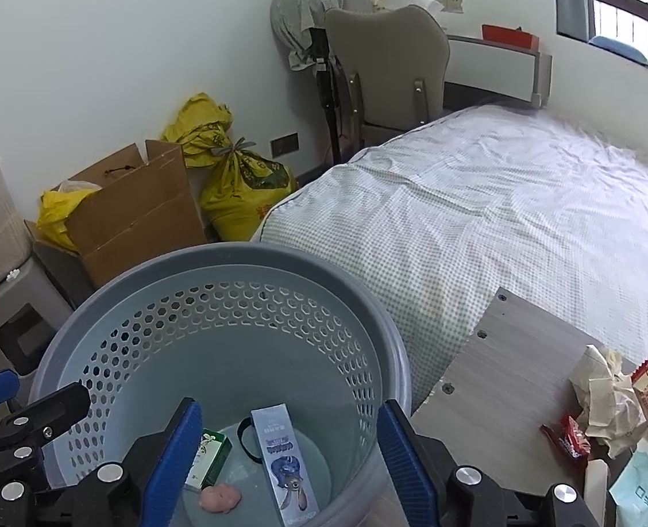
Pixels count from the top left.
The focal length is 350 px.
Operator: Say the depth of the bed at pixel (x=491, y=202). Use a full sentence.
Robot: The bed at pixel (x=491, y=202) appears at a camera distance of 57.0 centimetres.
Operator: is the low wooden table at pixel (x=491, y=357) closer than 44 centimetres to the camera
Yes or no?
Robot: Yes
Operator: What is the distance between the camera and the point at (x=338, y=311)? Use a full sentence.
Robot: From where the picture was taken, the point at (x=338, y=311) is about 27.1 centimetres away.
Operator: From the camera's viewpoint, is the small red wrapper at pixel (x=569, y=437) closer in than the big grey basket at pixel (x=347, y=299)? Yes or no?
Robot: Yes
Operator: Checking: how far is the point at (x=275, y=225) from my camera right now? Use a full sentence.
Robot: From where the picture was taken, the point at (x=275, y=225) is about 56.1 centimetres away.
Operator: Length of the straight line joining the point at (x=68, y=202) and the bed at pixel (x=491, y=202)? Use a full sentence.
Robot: The straight-line distance between the point at (x=68, y=202) and the bed at pixel (x=491, y=202) is 90.9 centimetres.
